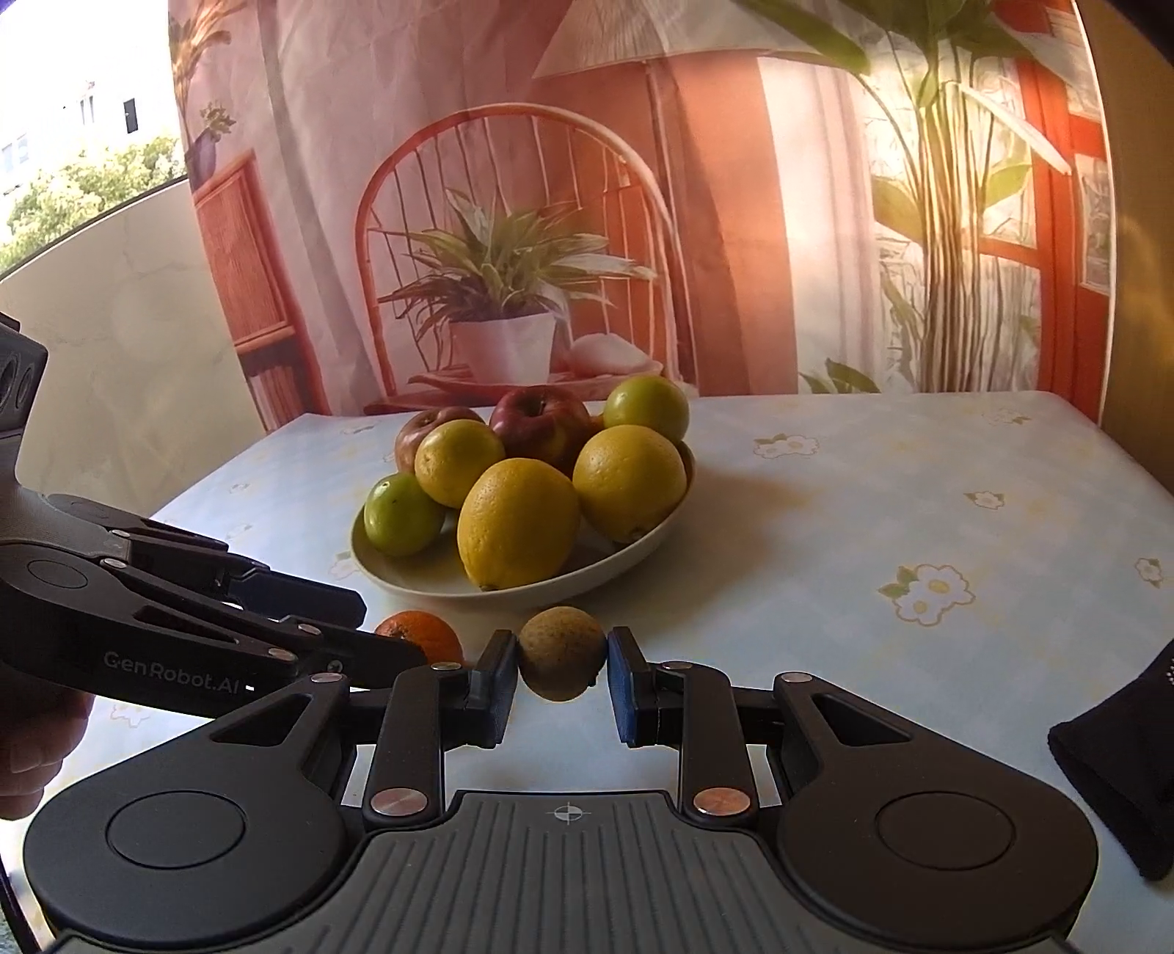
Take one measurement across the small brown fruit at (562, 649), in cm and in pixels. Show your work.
Real span ≈ 2.4 cm
Edge pixels: (562, 606), (562, 701)
Span in the image = 701 − 606 = 95 px
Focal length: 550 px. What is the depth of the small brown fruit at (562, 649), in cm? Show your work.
Distance from the camera = focal length × real span / span in the image = 550 × 2.4 / 95 = 13.9 cm
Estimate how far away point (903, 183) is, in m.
0.376
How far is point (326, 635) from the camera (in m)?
0.153
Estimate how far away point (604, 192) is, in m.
0.484
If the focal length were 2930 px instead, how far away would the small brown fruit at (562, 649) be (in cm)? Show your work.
Distance from the camera = focal length × real span / span in the image = 2930 × 2.4 / 95 = 74.0 cm
